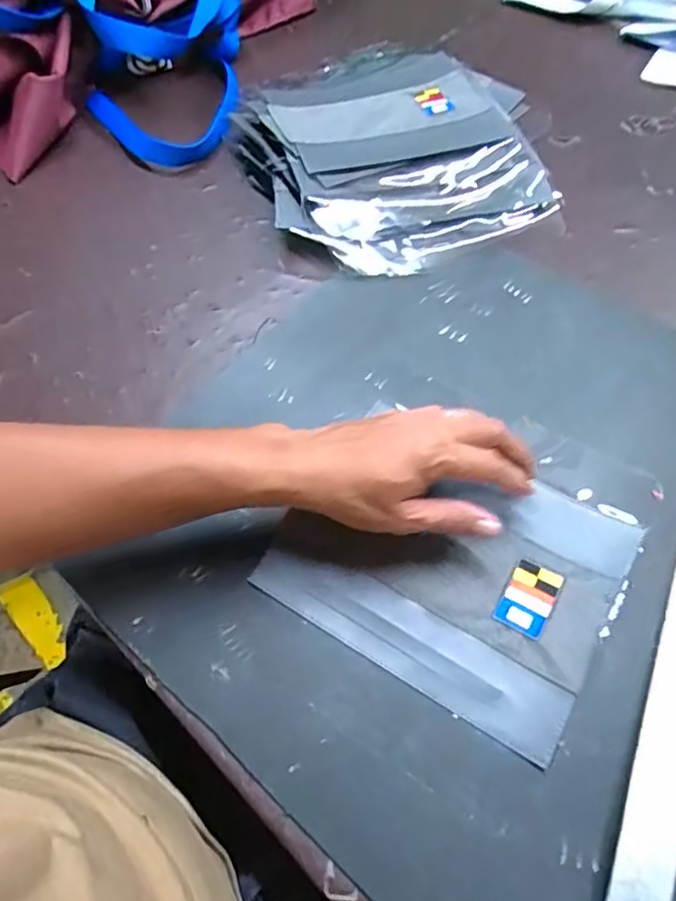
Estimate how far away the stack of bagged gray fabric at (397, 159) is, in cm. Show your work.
Endpoints: (264, 196), (519, 93)
Real size ≈ 28.8 cm
Apparent size = √((519 − 264)² + (196 − 93)²) = 275 px
Focal length ≈ 590 px
Depth = focal length × real size ÷ apparent size = 590 × 28.8 ÷ 275 = 61.8 cm
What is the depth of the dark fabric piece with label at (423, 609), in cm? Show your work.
Endpoints: (287, 517), (580, 691)
Real size ≈ 23.7 cm
Apparent size = √((580 − 287)² + (691 − 517)²) = 341 px
Depth = focal length × real size ÷ apparent size = 590 × 23.7 ÷ 341 = 41.0 cm
